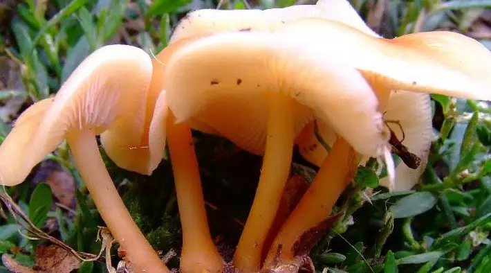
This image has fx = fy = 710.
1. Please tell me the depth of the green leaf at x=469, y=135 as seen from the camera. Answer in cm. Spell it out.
Seventeen centimetres.
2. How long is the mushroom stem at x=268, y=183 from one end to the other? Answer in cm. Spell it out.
Four centimetres.
